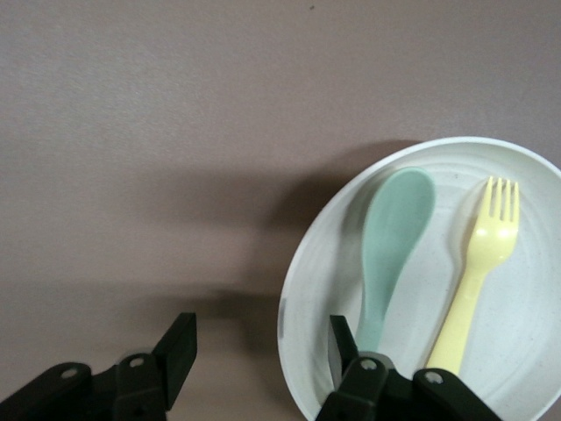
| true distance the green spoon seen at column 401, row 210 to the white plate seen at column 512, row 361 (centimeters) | 14 |
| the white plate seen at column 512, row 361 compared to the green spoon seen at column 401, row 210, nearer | green spoon |
